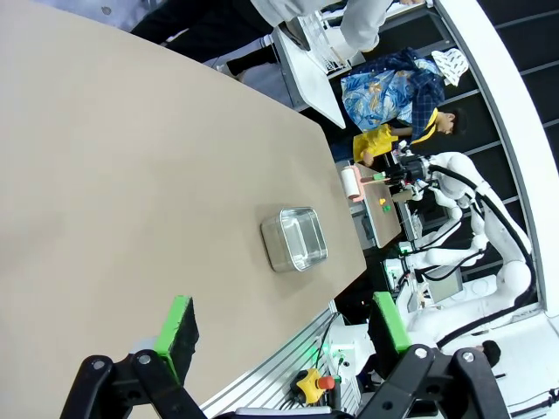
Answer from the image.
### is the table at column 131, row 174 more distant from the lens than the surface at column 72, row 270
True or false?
True.

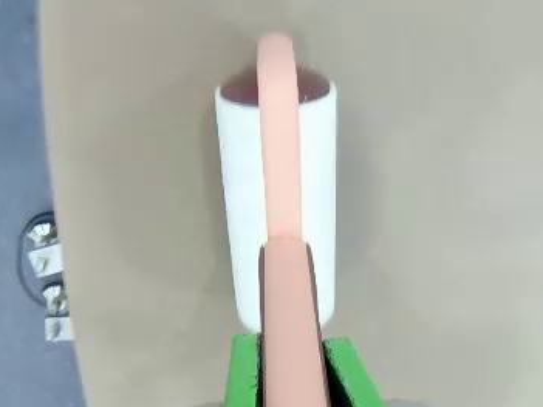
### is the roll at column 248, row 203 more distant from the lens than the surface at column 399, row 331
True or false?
False.

